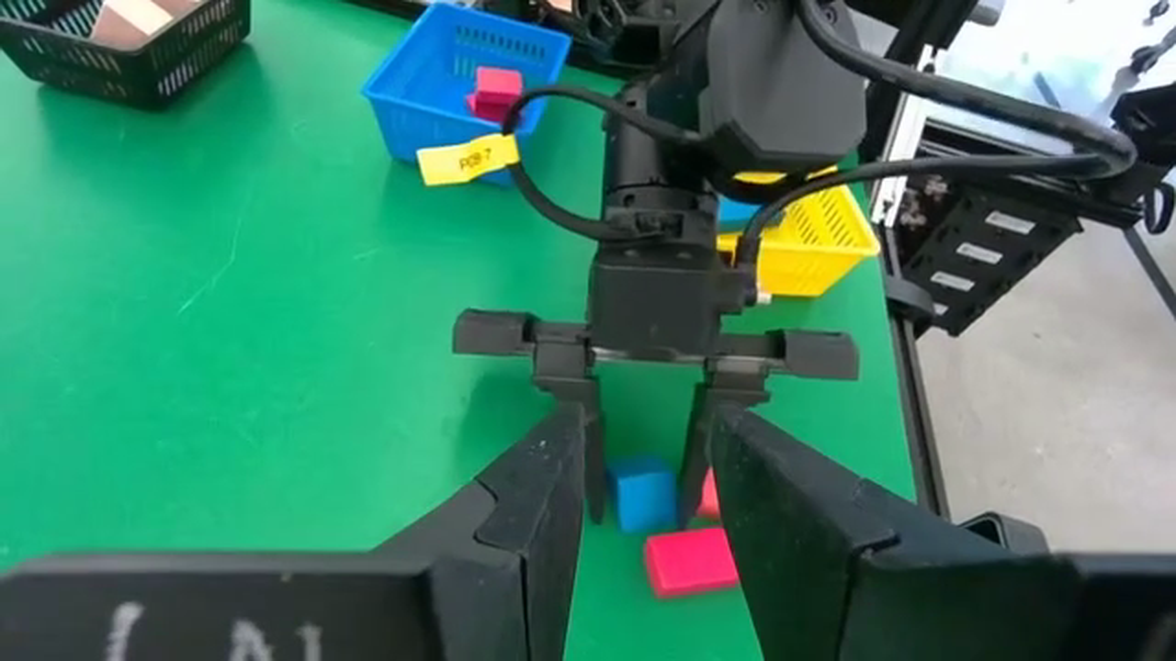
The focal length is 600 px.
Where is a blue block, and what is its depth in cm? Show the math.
Pixel: (644, 485)
Endpoints: (642, 458), (642, 531)
Apparent size = 531 - 458 = 73 px
Real size ≈ 3.5 cm
Depth = focal length × real size / apparent size = 600 × 3.5 / 73 = 28.8 cm
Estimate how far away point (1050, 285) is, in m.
2.102
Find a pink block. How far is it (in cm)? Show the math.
Pixel: (688, 557)
Endpoints: (685, 532), (695, 591)
Apparent size = √((695 - 685)² + (591 - 532)²) = 60 px
Real size ≈ 2.6 cm
Depth = focal length × real size / apparent size = 600 × 2.6 / 60 = 26.0 cm
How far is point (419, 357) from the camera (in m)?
0.332
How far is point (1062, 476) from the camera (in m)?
1.548
